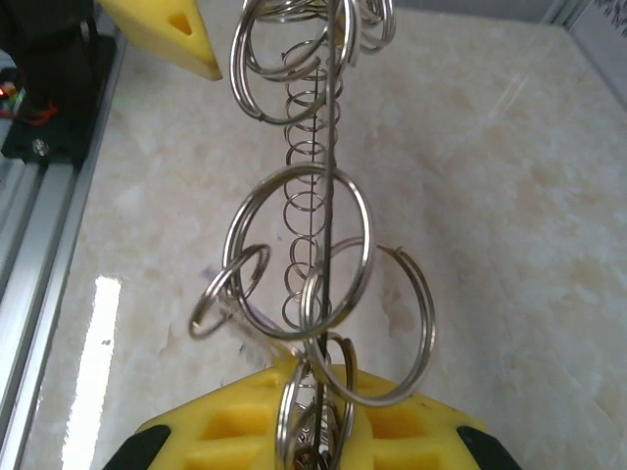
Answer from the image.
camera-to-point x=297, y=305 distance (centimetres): 33.1
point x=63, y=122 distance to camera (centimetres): 38.2
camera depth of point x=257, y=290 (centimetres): 33.3
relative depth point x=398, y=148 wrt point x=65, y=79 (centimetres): 8.1
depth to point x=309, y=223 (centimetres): 37.6
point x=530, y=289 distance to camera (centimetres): 37.8
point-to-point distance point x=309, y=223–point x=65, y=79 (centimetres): 27.6
